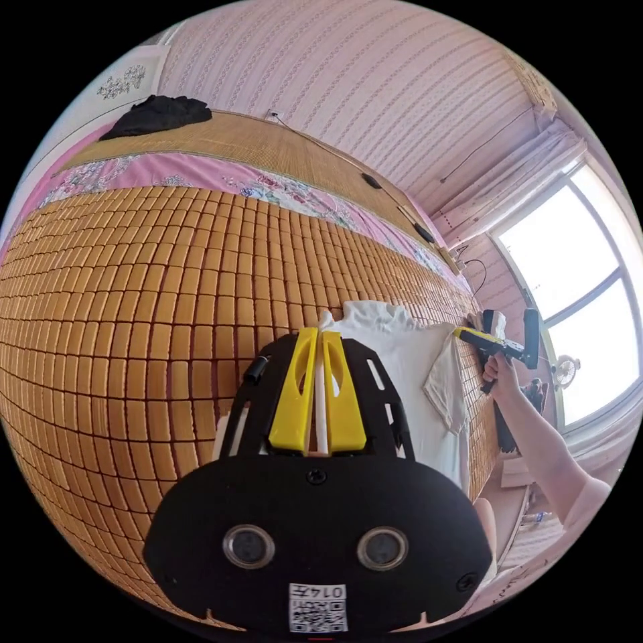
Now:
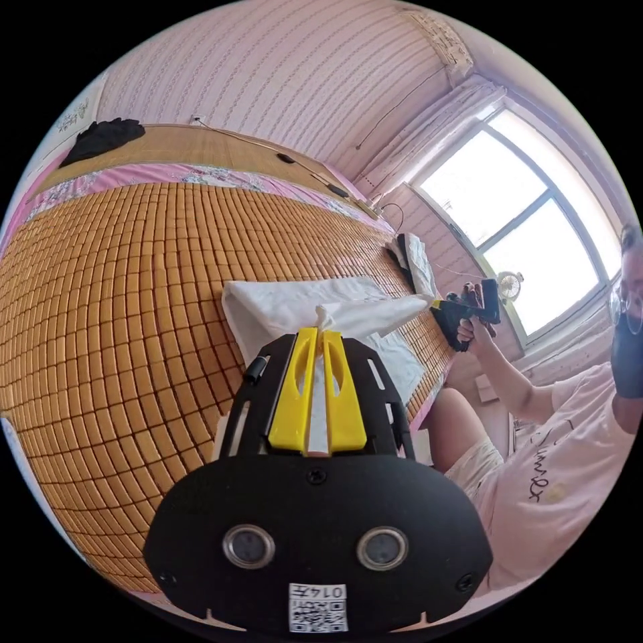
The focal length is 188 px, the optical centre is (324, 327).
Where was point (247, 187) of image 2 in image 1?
[332, 218]
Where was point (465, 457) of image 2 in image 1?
out of view
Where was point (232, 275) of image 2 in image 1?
hidden
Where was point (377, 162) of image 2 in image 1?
[460, 202]
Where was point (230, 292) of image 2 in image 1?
hidden
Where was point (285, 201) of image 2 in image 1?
[377, 249]
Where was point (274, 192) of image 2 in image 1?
[365, 232]
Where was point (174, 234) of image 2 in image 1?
[212, 310]
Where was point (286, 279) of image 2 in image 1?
hidden
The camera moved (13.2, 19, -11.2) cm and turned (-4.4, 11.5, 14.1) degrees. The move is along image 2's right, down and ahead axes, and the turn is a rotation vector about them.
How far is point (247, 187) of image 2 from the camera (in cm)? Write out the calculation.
Match in image 1: (332, 218)
Lens distortion: too large to triangulate
Estimated depth ~ 51.4 cm
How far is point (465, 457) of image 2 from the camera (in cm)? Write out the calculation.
Match in image 1: out of view, so can't triangulate
Estimated depth ~ 36.1 cm
